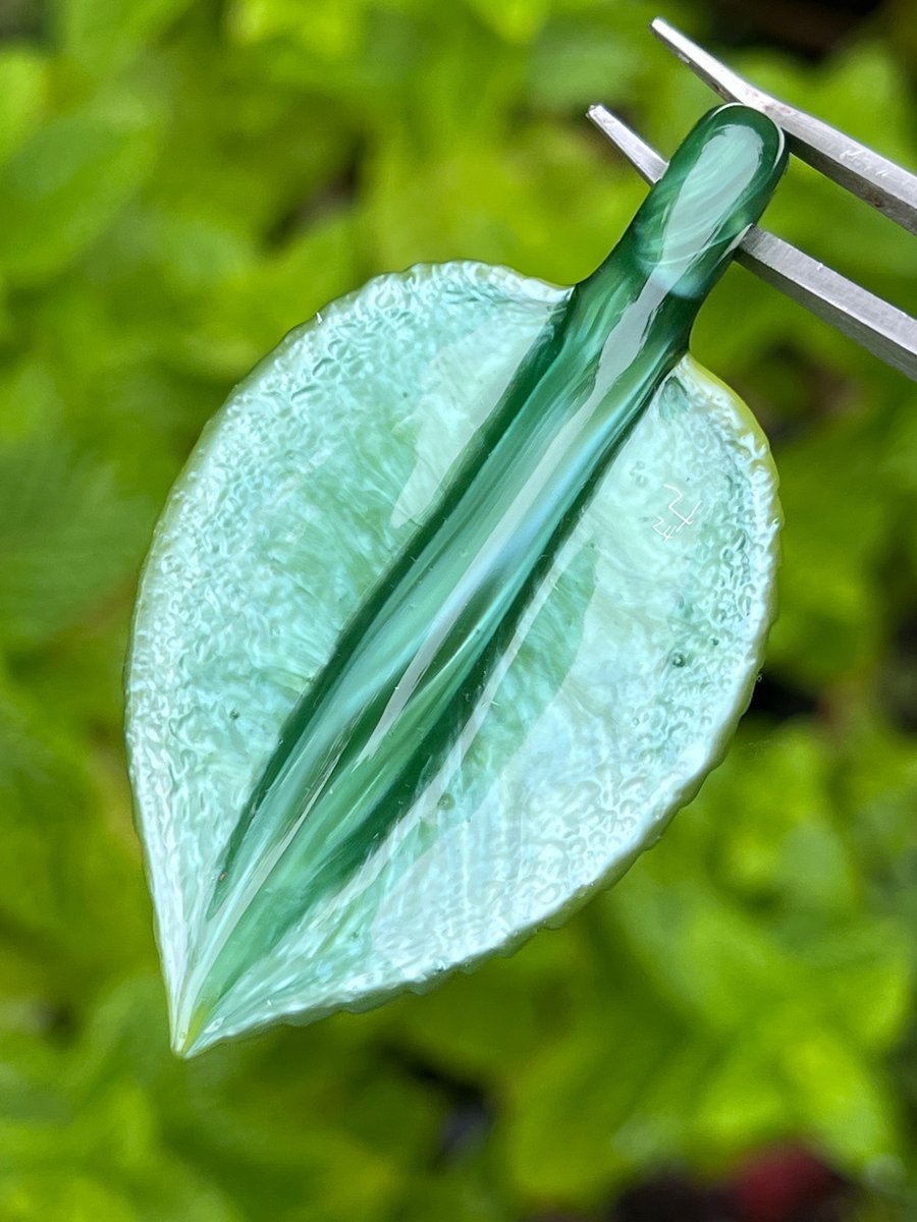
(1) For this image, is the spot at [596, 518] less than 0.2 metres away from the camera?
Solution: Yes.
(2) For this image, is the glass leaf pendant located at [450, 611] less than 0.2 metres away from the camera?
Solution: Yes.
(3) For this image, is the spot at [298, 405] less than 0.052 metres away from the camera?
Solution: No.
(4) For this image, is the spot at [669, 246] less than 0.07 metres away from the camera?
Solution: No.
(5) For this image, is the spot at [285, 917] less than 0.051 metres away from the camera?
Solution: No.
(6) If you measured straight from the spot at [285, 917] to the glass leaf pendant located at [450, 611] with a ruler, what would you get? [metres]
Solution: My estimate is 0.017 metres.
